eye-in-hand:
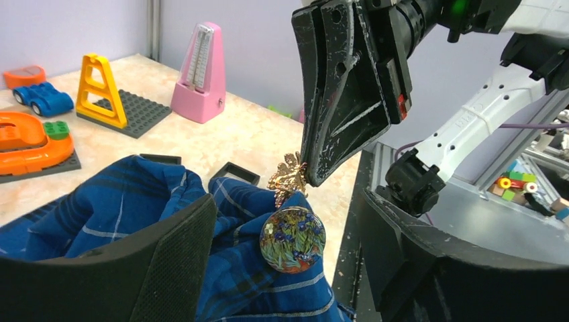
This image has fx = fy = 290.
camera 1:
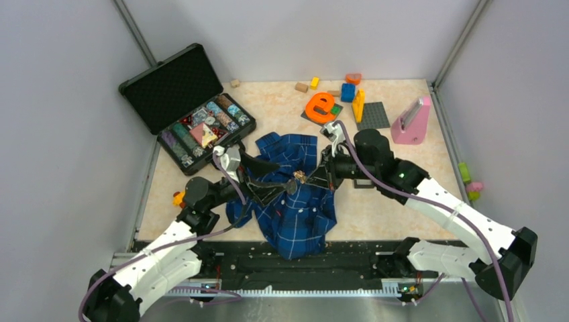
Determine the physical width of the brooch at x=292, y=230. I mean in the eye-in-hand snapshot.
Best guess: 4.1 cm.
